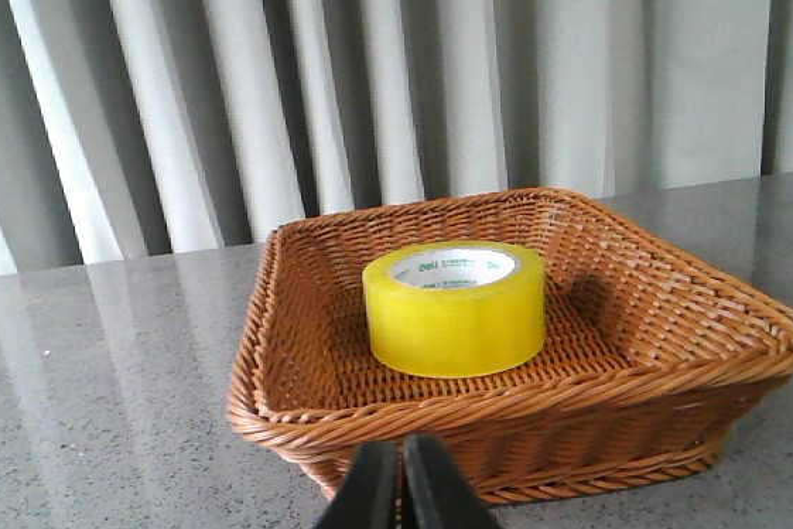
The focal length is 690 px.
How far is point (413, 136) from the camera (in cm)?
74.5
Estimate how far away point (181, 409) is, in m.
0.425
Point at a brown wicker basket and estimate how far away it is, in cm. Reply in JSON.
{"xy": [665, 347], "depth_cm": 37.5}
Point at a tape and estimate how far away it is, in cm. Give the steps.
Location: (455, 307)
Opposite edges: (367, 311), (543, 306)
Apparent size = sqrt((543 - 367)**2 + (311 - 306)**2) = 176 px
Real size ~ 10.6 cm
Distance = focal length * real size / apparent size = 690 * 10.6 / 176 = 41.6 cm
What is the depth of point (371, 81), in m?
0.727
